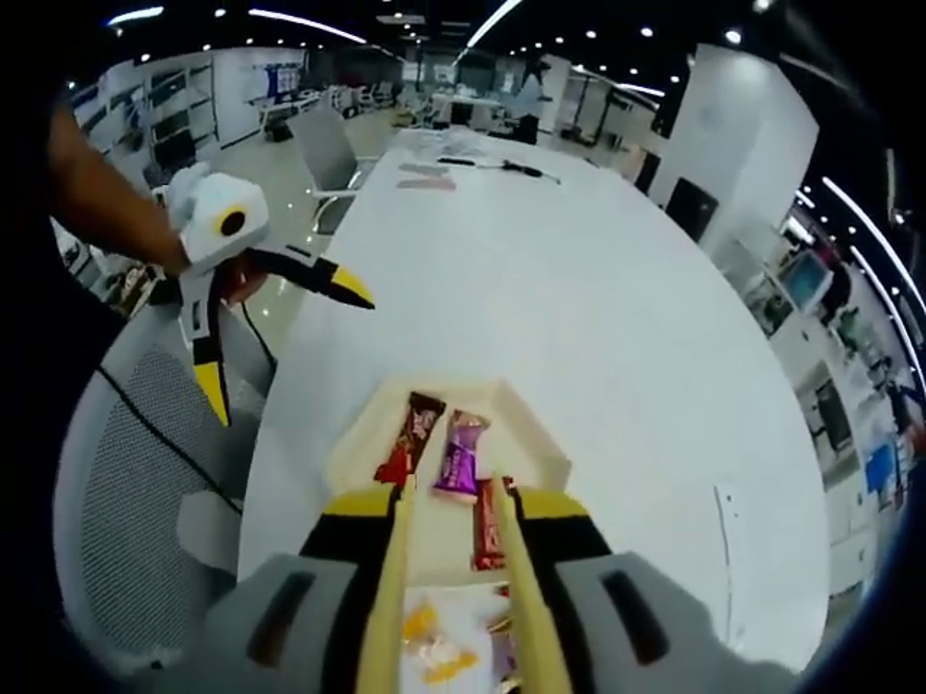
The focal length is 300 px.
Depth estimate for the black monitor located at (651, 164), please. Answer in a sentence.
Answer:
I'd say 229.8 cm.
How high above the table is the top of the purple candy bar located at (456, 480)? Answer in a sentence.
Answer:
Its top is 2.3 cm up.
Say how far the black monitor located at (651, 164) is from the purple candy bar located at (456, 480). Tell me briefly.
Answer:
365.7 cm
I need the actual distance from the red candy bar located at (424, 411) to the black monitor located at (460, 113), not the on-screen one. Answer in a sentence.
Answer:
They're about 538.9 cm apart.
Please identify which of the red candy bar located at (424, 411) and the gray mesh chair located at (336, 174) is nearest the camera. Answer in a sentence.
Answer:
Pretty sure it's the red candy bar.
